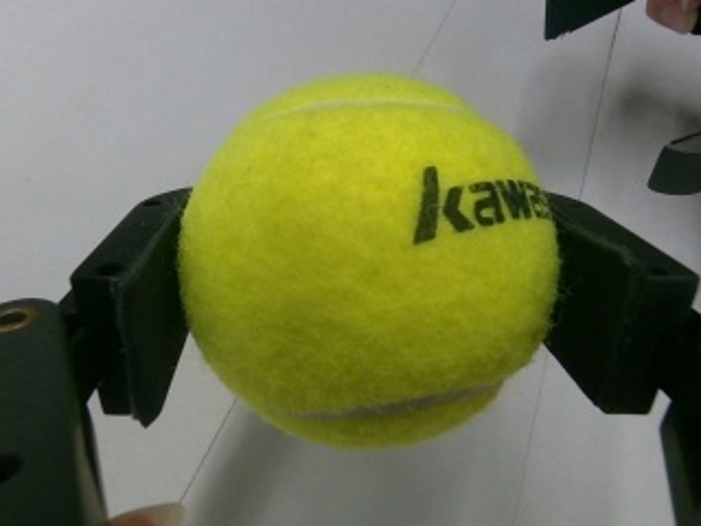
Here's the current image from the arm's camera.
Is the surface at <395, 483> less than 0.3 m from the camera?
Yes
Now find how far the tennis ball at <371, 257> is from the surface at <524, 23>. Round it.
0.28 m
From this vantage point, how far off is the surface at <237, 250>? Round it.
0.07 m
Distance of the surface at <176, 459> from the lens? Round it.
0.14 m
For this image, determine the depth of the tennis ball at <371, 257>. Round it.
0.07 m
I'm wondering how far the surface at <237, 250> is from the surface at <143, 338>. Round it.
0.02 m
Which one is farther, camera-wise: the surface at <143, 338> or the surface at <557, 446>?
The surface at <557, 446>
